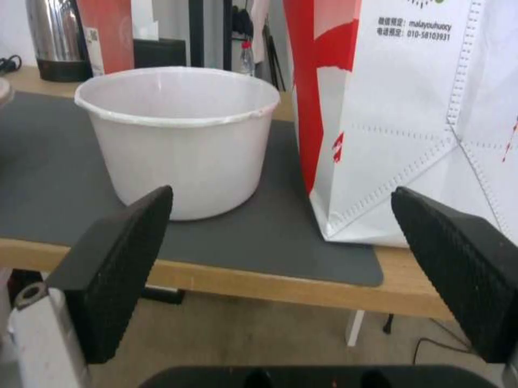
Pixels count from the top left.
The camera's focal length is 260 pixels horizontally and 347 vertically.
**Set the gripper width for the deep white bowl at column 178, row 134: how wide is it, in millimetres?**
198 millimetres

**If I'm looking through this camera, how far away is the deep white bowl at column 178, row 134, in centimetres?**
26.4 centimetres

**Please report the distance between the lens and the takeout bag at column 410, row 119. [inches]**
10.7 inches

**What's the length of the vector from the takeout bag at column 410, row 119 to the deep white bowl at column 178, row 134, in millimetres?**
239 millimetres

